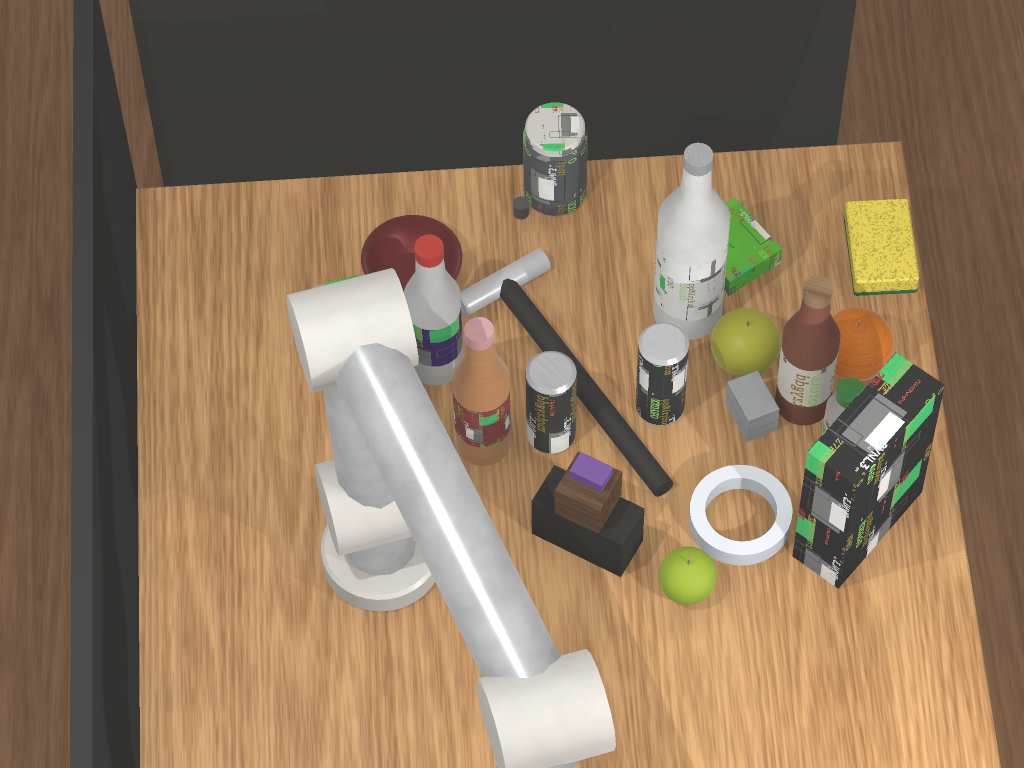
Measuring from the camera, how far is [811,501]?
3.177 meters

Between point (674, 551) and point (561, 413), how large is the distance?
7.43 inches

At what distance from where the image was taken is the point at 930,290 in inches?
180.50

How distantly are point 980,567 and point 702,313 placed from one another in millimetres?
1108

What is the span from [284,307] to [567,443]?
1.186 ft

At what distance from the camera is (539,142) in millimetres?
3414

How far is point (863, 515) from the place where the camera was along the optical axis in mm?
3181

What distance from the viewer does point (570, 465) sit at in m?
3.216

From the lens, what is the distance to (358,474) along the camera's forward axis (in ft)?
10.148

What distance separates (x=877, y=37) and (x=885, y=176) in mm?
1317

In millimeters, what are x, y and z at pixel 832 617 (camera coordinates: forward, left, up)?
(3263, -334, -243)

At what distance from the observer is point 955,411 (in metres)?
4.481

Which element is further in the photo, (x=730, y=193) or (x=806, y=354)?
(x=730, y=193)

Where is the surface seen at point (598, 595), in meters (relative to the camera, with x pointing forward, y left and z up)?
(3.279, -0.091, -0.221)

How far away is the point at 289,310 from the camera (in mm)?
2977

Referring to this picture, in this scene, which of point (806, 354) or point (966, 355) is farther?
point (966, 355)

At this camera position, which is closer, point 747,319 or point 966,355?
point 747,319
